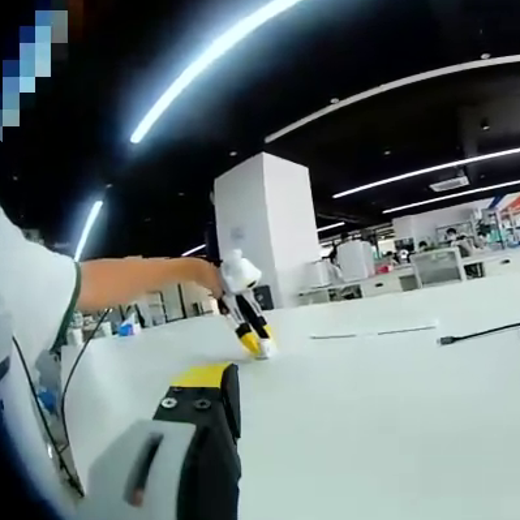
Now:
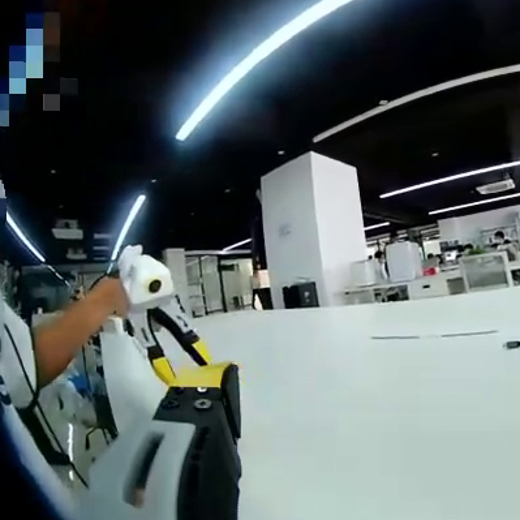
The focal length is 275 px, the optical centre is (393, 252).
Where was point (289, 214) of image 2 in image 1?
[242, 216]
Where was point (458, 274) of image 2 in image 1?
[410, 271]
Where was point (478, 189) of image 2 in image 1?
[432, 187]
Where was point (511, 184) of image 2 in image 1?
[465, 181]
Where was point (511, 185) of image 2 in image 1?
[465, 182]
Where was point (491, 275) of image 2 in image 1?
[445, 271]
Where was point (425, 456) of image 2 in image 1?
[333, 461]
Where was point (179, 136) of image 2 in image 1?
[133, 138]
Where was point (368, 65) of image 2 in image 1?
[321, 64]
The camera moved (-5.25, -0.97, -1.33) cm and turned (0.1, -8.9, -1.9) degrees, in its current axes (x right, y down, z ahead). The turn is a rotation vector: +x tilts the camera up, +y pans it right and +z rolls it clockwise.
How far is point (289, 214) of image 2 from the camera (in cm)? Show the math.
Match in image 1: (242, 216)
Lens distortion: too large to triangulate
Depth ≈ 355.7 cm
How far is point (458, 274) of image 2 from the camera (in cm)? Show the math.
Match in image 1: (410, 271)
Lens distortion: small
Without the rotation = (410, 271) rotated by (-0.1, 8.9, 1.9) degrees = (453, 273)
Shift in x = 453 - 458 = -5 px, too small to triangulate
Depth ≈ 268.7 cm
